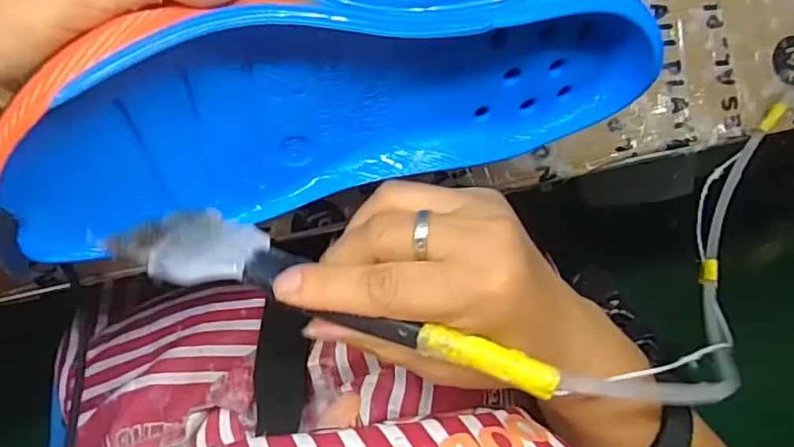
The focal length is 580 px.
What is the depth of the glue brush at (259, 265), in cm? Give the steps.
Edges: (115, 236), (561, 374)
Real size across the line of sight ~ 17.5 cm
Apparent size = sqrt((561 - 115)**2 + (374 - 236)**2) = 467 px
Distance = focal length * real size / apparent size = 580 * 17.5 / 467 = 21.7 cm
